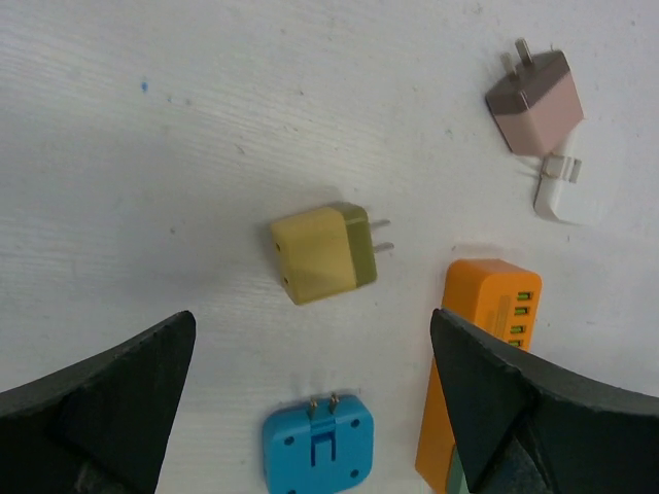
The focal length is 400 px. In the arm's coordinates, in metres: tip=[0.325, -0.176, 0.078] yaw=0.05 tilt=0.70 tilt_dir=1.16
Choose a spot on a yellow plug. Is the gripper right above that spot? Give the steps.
Yellow plug: at (324, 252)
Where the gripper would land: (279, 277)
Offset right in the picture: about 0.019 m
Offset up in the picture: about 0.014 m
Picture right, in the arm's axes = (cos(yaw), sin(yaw)) = (cos(0.05), sin(0.05)) = (0.999, 0.050)
Picture up, in the arm's axes = (-sin(yaw), cos(yaw)) = (-0.050, 0.999)
Move = offset right * picture right + offset up * picture up = 0.019 * (0.999, 0.050) + 0.014 * (-0.050, 0.999) = (0.018, 0.015) m
Target = tip + move = (0.325, -0.176) + (0.018, 0.015) = (0.343, -0.161) m
Length of the move = sqrt(0.018^2 + 0.015^2) = 0.023 m
Lined up (within 0.02 m)? 0.023 >= 0.02, so no
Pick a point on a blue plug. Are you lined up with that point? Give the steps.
Blue plug: at (313, 454)
Where the gripper would land: (279, 277)
Offset right in the picture: about 0.018 m
Offset up in the picture: about -0.108 m
Picture right, in the arm's axes = (cos(yaw), sin(yaw)) = (cos(0.05), sin(0.05)) = (0.999, 0.050)
Picture up, in the arm's axes = (-sin(yaw), cos(yaw)) = (-0.050, 0.999)
Move = offset right * picture right + offset up * picture up = 0.018 * (0.999, 0.050) + (-0.108) * (-0.050, 0.999) = (0.023, -0.107) m
Target = tip + move = (0.325, -0.176) + (0.023, -0.107) = (0.348, -0.283) m
Length of the move = sqrt(0.023^2 + (-0.107)^2) = 0.109 m
Lined up (within 0.02 m)? 0.109 >= 0.02, so no
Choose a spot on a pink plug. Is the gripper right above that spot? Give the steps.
Pink plug: at (534, 97)
Where the gripper would land: (279, 277)
Offset right in the picture: about 0.139 m
Offset up in the picture: about 0.090 m
Picture right, in the arm's axes = (cos(yaw), sin(yaw)) = (cos(0.05), sin(0.05)) = (0.999, 0.050)
Picture up, in the arm's axes = (-sin(yaw), cos(yaw)) = (-0.050, 0.999)
Move = offset right * picture right + offset up * picture up = 0.139 * (0.999, 0.050) + 0.090 * (-0.050, 0.999) = (0.134, 0.097) m
Target = tip + move = (0.325, -0.176) + (0.134, 0.097) = (0.459, -0.079) m
Length of the move = sqrt(0.134^2 + 0.097^2) = 0.165 m
Lined up (within 0.02 m)? 0.165 >= 0.02, so no
